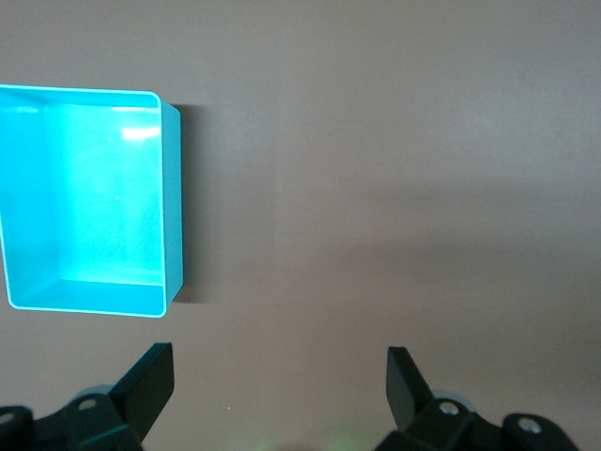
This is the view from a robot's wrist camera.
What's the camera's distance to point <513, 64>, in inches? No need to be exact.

22 in

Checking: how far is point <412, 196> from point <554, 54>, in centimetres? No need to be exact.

30 cm

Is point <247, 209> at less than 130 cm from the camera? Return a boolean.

true

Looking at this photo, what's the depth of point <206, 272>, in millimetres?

633 mm

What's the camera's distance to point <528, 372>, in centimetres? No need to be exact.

66 cm

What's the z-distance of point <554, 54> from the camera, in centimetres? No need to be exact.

55 cm

